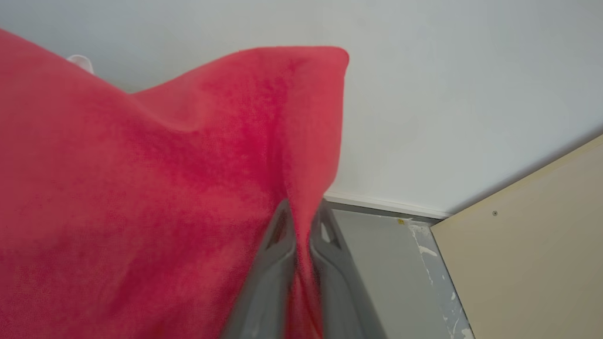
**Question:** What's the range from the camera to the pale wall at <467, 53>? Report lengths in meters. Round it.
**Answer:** 0.41

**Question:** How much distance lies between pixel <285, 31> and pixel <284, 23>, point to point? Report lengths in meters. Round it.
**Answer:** 0.01

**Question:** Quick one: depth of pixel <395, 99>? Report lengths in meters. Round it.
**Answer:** 0.46

